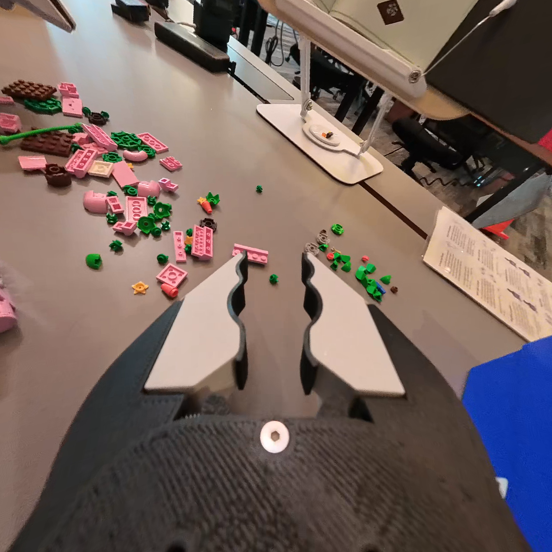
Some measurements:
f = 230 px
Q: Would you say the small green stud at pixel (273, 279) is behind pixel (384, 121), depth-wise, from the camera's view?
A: No
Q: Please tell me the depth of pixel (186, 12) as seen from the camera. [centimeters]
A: 59 centimeters
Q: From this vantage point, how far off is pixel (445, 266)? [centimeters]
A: 32 centimeters
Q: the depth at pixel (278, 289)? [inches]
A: 8 inches
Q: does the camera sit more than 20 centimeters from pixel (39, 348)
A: No
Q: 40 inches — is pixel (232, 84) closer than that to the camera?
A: Yes
